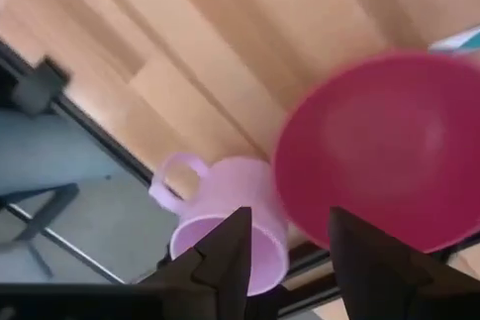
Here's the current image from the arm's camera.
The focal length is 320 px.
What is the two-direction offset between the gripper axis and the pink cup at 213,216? 43 millimeters to the left, then 54 millimeters down
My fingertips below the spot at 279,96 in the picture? Yes
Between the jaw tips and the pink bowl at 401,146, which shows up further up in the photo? The pink bowl at 401,146
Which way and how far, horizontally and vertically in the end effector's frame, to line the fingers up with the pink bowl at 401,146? 101 millimeters to the right, then 21 millimeters down
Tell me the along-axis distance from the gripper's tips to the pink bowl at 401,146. Around 148 millimeters
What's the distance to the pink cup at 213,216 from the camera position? Around 217 millimeters
